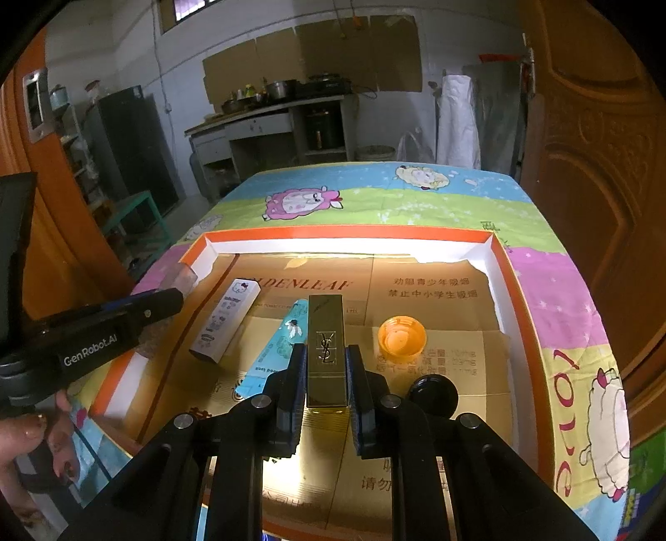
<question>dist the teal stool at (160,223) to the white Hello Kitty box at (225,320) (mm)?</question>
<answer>1604 mm.</answer>
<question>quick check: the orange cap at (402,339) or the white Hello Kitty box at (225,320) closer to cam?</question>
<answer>The orange cap.</answer>
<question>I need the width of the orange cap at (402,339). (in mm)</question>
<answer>32 mm.</answer>
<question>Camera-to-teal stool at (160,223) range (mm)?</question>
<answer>1361 mm.</answer>
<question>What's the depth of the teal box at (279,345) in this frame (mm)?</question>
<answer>162 mm.</answer>
